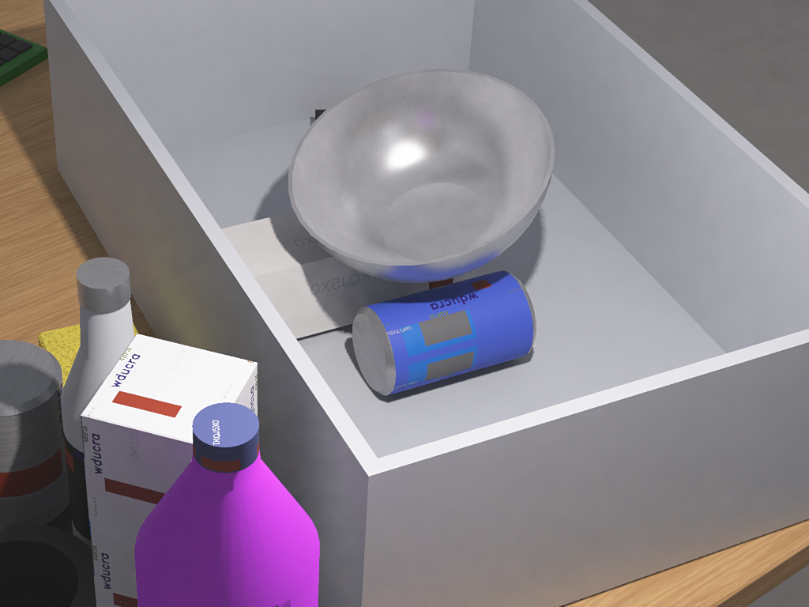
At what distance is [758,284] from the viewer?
1265 mm

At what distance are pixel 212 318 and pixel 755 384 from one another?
1.175 ft

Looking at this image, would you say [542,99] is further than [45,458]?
Yes

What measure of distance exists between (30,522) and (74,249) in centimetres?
31.9

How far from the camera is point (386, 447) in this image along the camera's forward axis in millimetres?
1223

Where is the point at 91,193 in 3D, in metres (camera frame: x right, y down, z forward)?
(-0.250, -0.088, 1.390)

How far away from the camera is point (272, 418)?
1096 mm

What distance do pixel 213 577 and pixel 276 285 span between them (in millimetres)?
496

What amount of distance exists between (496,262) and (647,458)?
0.366 metres

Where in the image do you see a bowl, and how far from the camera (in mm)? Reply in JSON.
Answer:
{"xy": [423, 174], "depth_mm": 1324}

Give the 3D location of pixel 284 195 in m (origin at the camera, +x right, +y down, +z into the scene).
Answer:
(-0.101, -0.090, 1.460)

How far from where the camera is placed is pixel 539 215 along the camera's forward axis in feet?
4.779

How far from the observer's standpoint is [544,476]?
1.031 m

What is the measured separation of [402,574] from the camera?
1.025 meters

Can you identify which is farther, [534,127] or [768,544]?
[534,127]

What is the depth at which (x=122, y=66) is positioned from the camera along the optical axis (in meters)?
1.435

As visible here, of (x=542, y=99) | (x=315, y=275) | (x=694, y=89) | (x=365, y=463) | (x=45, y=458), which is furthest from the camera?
(x=694, y=89)

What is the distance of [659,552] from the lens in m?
1.135
